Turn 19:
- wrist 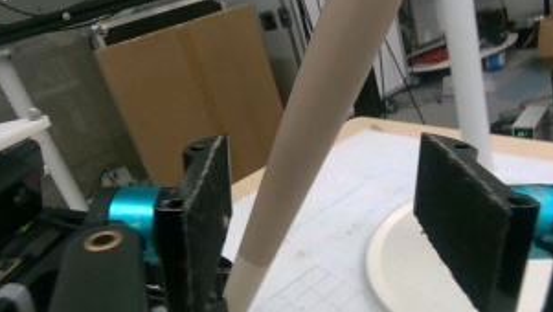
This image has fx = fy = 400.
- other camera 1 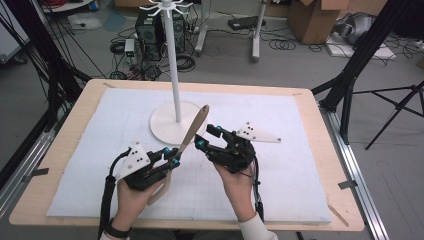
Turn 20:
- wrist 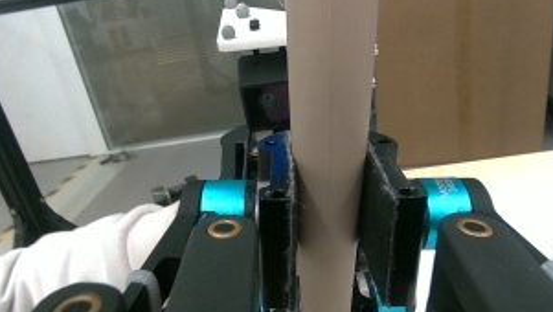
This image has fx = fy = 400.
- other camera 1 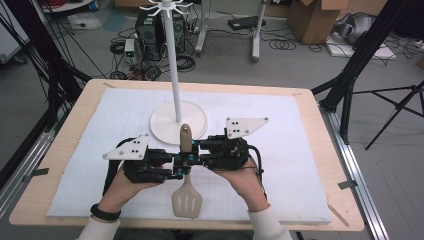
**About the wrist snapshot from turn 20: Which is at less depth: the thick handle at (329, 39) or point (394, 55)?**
the thick handle at (329, 39)

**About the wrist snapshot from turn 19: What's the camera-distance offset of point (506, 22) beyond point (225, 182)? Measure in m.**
approx. 2.79 meters

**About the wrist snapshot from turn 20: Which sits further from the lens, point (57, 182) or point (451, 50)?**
point (57, 182)

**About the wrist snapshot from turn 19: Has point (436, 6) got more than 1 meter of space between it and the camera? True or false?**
true

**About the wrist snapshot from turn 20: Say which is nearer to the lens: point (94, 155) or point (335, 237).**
point (335, 237)

